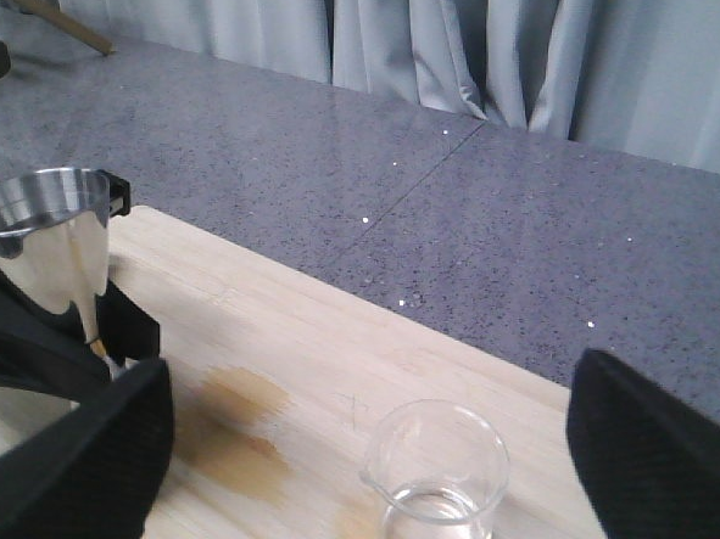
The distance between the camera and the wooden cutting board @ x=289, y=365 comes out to 325 millimeters.
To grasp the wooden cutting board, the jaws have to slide left.
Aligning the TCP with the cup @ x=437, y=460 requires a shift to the right.
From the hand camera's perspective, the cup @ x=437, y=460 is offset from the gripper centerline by 94 millimeters down.
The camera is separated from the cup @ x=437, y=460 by 235 millimeters.
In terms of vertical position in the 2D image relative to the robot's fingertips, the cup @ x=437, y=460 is further down.
